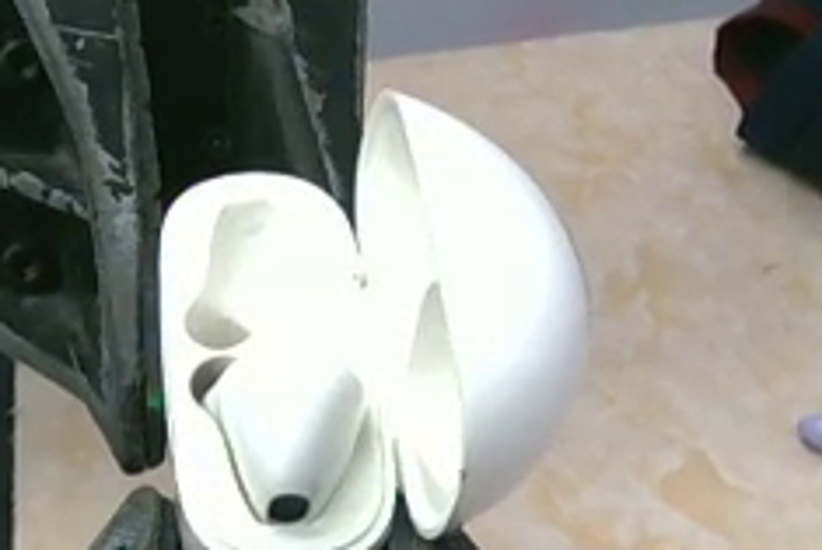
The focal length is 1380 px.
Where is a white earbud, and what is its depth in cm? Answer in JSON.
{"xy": [285, 408], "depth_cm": 12.3}
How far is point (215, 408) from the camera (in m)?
0.129
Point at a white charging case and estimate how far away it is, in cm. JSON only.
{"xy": [456, 306], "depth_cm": 11.9}
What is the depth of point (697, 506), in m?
0.480
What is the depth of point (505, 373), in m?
0.117
